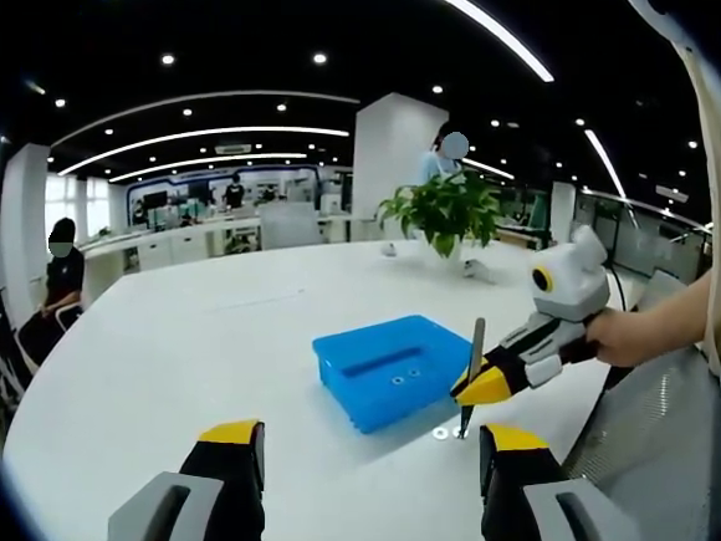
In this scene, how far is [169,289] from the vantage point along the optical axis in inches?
24.35

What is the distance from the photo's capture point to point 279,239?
1686 millimetres

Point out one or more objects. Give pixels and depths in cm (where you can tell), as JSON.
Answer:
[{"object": "loose washer", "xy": [441, 434], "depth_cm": 21.6}, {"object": "tweezers", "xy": [477, 340]}, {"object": "table", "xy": [213, 350], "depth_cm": 35.3}]

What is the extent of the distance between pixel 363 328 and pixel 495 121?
421.8cm

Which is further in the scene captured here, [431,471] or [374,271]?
[374,271]

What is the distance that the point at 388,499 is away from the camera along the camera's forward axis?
14.9 cm

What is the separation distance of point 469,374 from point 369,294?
1.319 feet

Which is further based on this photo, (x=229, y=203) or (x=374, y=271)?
(x=229, y=203)

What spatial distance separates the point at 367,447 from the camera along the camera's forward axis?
0.21 metres

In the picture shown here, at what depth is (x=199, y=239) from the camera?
7.074 ft

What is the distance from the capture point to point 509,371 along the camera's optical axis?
181mm

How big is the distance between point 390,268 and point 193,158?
17.557 ft

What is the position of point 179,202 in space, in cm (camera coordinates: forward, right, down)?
(407.3, -347.4, -141.2)

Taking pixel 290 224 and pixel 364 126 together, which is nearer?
pixel 290 224

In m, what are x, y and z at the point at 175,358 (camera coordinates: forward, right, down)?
(0.316, -0.289, 0.126)

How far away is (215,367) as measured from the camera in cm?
31.1

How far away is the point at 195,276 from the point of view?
728mm

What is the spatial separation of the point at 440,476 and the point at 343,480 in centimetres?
8.5
